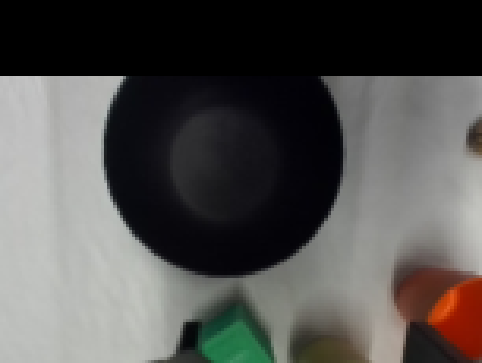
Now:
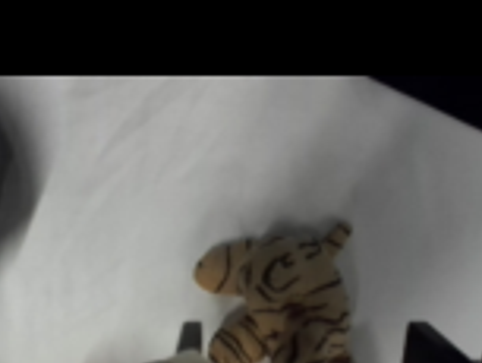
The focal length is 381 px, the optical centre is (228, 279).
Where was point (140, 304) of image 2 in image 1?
[423, 195]
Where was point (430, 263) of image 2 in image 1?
out of view
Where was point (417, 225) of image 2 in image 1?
out of view
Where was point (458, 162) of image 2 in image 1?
out of view
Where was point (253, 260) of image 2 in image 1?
out of view
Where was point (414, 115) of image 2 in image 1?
out of view
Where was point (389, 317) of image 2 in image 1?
out of view
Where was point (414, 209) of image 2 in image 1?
out of view
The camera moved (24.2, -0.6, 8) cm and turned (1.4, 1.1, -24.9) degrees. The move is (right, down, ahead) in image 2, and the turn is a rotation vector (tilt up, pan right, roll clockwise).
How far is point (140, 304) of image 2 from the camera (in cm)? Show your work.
Same point in image 1: (423, 195)
Lens distortion: small
Corrected for the turn = (423, 195) rotated by (-1.4, -1.1, 24.9) degrees = (429, 292)
Disparity in x = 429 - 140 = 289 px
Pixels from centre = 429 - 228 = 201 px
Depth = (focal length × move right - pixels from centre × move ahead) / disparity = (381 × 24.2 - 201 × 8) / 289 = (9220.2 - 1608) / 289 = 7612.2 / 289 = 26.3 cm
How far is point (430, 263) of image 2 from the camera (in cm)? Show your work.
Same point in image 1: out of view, so can't triangulate
Depth by eye ≈ 24.2 cm
